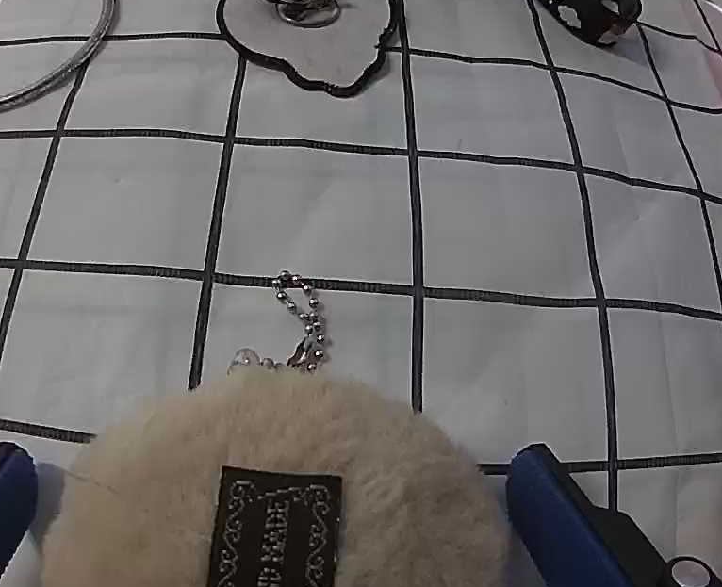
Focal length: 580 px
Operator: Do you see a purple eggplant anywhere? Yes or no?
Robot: no
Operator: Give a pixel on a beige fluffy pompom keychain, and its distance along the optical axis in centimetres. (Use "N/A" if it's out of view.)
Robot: x=276, y=566, 6.5 centimeters
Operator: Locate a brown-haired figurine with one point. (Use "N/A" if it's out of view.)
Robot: N/A
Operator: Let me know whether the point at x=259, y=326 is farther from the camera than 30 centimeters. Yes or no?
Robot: no
